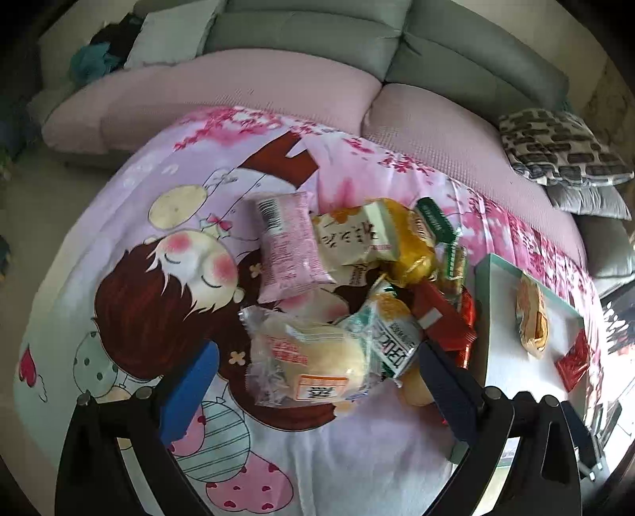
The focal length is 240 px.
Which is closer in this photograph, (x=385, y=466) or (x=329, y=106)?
(x=385, y=466)

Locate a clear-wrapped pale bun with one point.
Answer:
(306,357)

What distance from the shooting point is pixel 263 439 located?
0.149 metres

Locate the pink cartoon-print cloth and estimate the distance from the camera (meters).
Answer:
(151, 246), 0.194 meters

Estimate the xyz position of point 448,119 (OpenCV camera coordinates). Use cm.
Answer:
(34.0, -39.5, 46.7)

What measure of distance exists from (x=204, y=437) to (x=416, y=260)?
0.743ft

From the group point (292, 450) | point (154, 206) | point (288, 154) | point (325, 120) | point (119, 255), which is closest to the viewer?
point (292, 450)

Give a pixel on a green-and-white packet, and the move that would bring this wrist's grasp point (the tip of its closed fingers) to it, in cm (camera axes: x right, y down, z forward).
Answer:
(393, 337), offset (6.0, 1.6, 4.9)

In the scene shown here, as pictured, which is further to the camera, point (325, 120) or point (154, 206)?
point (325, 120)

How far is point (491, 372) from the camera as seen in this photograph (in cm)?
19.4

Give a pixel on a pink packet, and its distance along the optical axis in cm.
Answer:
(286,242), 18.8 cm

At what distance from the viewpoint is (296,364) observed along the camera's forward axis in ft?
0.432

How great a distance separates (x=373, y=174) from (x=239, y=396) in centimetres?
29.3

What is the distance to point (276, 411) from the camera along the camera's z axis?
6.38 inches

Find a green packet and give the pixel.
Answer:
(437, 218)

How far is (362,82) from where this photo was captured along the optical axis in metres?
0.566

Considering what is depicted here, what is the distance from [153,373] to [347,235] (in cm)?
20.5

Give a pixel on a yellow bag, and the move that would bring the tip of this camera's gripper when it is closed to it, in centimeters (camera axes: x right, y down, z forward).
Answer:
(413,246), offset (8.4, -5.8, 6.9)

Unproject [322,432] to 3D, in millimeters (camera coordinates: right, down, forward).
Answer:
(5, 123, 159)

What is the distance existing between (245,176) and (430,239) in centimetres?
20.6

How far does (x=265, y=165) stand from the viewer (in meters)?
0.263

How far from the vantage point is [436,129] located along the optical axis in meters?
0.415

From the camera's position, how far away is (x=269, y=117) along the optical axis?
0.332 meters
